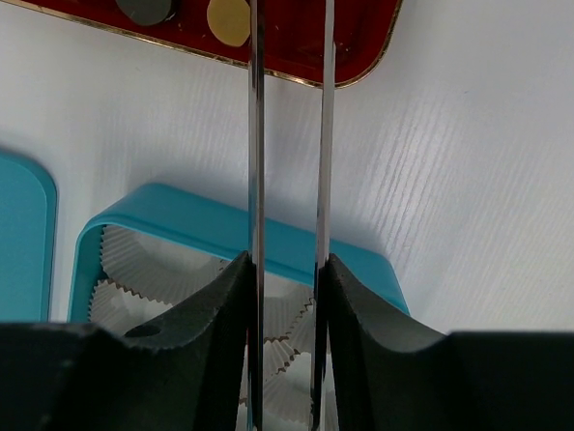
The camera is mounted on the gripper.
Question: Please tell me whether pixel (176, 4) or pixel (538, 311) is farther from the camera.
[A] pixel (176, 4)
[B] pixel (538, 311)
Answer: B

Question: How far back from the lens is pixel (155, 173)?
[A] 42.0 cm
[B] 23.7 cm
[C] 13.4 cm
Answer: B

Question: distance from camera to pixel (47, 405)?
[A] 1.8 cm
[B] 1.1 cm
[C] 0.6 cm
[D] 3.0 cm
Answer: D

